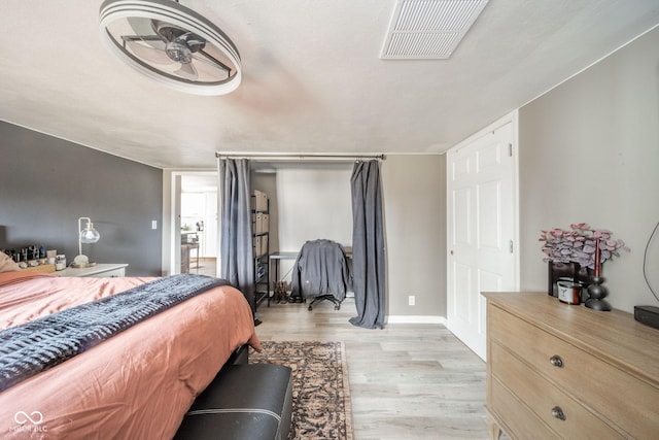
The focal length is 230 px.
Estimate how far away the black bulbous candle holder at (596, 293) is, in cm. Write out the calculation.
Endpoints: (599, 276), (599, 311)
True size ~ 17.2 cm
Apparent size = 311 - 276 = 35 px
Distance from the camera = focal length * true size / apparent size = 230 * 17.2 / 35 = 113.0 cm
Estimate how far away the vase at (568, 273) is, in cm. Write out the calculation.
Endpoints: (547, 274), (593, 274)
True size ~ 25.7 cm
Apparent size = 593 - 547 = 46 px
Distance from the camera = focal length * true size / apparent size = 230 * 25.7 / 46 = 128.5 cm
